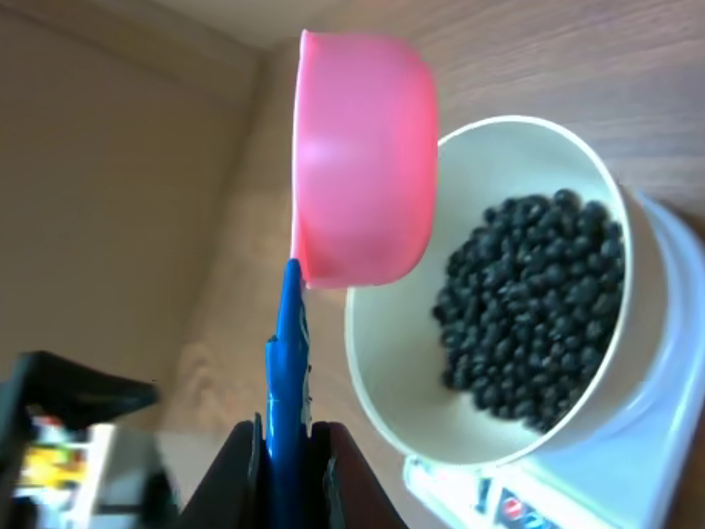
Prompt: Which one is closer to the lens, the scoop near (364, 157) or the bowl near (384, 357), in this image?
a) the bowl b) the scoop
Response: b)

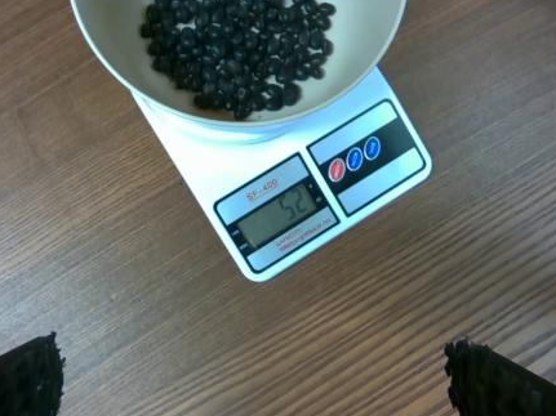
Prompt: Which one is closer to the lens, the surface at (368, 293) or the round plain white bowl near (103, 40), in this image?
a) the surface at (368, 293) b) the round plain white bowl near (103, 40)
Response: b)

